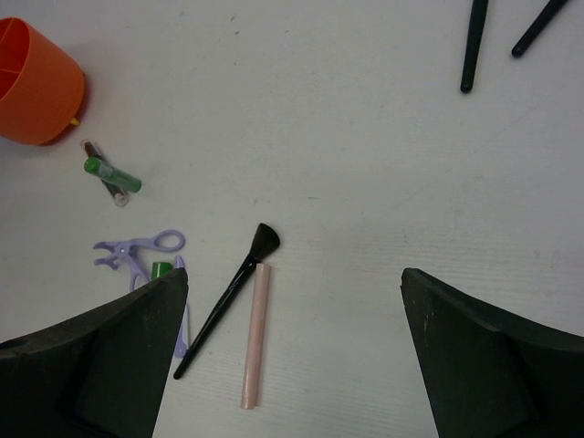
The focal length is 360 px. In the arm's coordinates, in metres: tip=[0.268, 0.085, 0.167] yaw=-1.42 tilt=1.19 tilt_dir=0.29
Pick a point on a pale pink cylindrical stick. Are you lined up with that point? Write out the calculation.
Pale pink cylindrical stick: at (262, 271)
Going straight down, the gripper lands at: (365, 309)
Gap right in the picture ≈ -0.093 m
Gap up in the picture ≈ 0.038 m
Picture right, in the arm's axes = (cos(yaw), sin(yaw)) = (cos(-1.42), sin(-1.42)) = (0.150, -0.989)
Picture up, in the arm's axes = (-sin(yaw), cos(yaw)) = (0.989, 0.150)
Move = gap right × picture right + gap up × picture up = -0.093 × (0.150, -0.989) + 0.038 × (0.989, 0.150) = (0.024, 0.098) m
New position = tip + move = (0.268, 0.085) + (0.024, 0.098) = (0.292, 0.183) m
Distance to move = √(0.024² + 0.098²) = 0.101 m
Lined up (within 0.02 m)? 0.101 ≥ 0.02, so no
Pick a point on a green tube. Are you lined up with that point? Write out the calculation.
Green tube: at (94, 166)
Going straight down, the gripper lands at: (365, 309)
Gap right in the picture ≈ -0.263 m
Gap up in the picture ≈ 0.152 m
Picture right, in the arm's axes = (cos(yaw), sin(yaw)) = (cos(-1.42), sin(-1.42)) = (0.150, -0.989)
Picture up, in the arm's axes = (-sin(yaw), cos(yaw)) = (0.989, 0.150)
Move = gap right × picture right + gap up × picture up = -0.263 × (0.150, -0.989) + 0.152 × (0.989, 0.150) = (0.111, 0.283) m
New position = tip + move = (0.268, 0.085) + (0.111, 0.283) = (0.379, 0.368) m
Distance to move = √(0.111² + 0.283²) = 0.304 m
Lined up (within 0.02 m)? 0.304 ≥ 0.02, so no
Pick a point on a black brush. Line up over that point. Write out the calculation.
Black brush: at (266, 241)
Going straight down, the gripper lands at: (365, 309)
Gap right in the picture ≈ -0.089 m
Gap up in the picture ≈ 0.067 m
Picture right, in the arm's axes = (cos(yaw), sin(yaw)) = (cos(-1.42), sin(-1.42)) = (0.150, -0.989)
Picture up, in the arm's axes = (-sin(yaw), cos(yaw)) = (0.989, 0.150)
Move = gap right × picture right + gap up × picture up = -0.089 × (0.150, -0.989) + 0.067 × (0.989, 0.150) = (0.053, 0.098) m
New position = tip + move = (0.268, 0.085) + (0.053, 0.098) = (0.321, 0.183) m
Distance to move = √(0.053² + 0.098²) = 0.111 m
Lined up before the move (within 0.02 m)? 0.111 ≥ 0.02, so no
